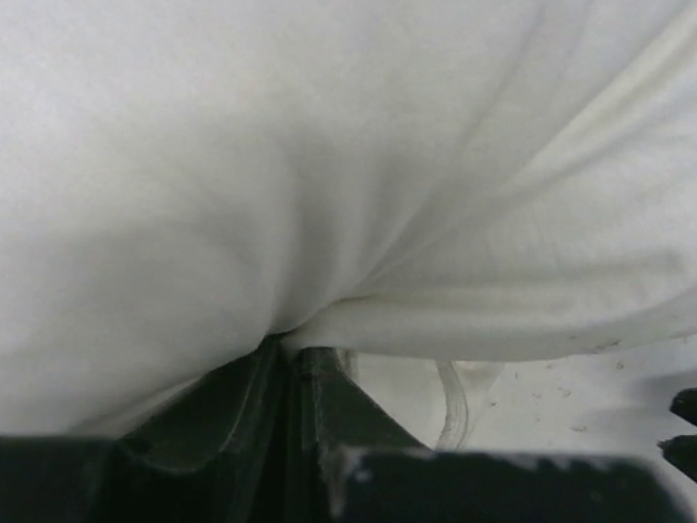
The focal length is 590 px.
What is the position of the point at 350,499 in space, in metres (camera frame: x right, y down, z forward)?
(0.000, 0.013, 0.032)

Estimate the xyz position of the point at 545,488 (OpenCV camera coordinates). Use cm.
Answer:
(1.1, 1.2, 3.2)

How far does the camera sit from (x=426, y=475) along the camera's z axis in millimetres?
33

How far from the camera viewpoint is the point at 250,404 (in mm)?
93

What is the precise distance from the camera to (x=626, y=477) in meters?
0.03

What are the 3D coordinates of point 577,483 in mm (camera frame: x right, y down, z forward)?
(13, 12, 33)

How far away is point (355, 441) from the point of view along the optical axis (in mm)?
78

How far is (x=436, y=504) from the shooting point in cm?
3.2

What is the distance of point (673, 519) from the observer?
3.2cm

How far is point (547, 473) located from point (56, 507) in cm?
2.7

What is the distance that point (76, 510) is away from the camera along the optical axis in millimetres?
31

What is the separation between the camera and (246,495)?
0.07m

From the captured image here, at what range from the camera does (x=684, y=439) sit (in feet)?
0.90
